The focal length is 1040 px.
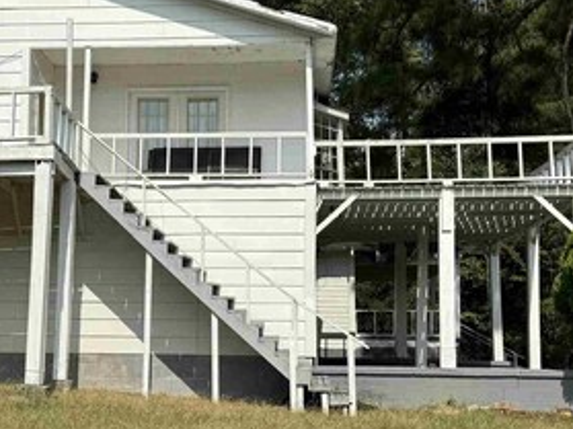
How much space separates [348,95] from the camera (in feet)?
77.8

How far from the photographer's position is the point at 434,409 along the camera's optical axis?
568 inches

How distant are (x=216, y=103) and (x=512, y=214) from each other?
5175 millimetres

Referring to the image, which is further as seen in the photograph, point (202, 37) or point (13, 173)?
point (202, 37)

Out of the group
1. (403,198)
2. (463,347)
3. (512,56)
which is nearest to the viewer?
(403,198)

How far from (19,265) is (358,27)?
10233 millimetres

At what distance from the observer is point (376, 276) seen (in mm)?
25941

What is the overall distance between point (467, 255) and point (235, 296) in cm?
1594

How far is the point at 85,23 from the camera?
53.8 ft

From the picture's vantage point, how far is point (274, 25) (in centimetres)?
1630

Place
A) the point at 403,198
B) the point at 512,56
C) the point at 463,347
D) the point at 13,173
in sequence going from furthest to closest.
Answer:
1. the point at 463,347
2. the point at 512,56
3. the point at 403,198
4. the point at 13,173

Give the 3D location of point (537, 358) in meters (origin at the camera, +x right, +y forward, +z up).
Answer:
(3.75, 16.22, -2.17)

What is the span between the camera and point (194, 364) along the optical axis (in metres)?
15.9

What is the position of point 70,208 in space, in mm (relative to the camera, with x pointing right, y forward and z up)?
(-3056, 14532, 88)

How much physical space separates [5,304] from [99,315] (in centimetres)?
156

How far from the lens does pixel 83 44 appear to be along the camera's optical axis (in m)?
16.2

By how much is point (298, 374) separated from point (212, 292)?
1654 millimetres

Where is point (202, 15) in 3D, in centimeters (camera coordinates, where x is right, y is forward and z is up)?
(-134, 1639, 315)

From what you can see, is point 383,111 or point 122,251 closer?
point 122,251

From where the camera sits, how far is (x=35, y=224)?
13423 mm

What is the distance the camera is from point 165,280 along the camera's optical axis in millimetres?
16064

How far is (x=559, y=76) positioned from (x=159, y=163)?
414 inches

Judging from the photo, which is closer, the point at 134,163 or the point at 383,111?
the point at 134,163
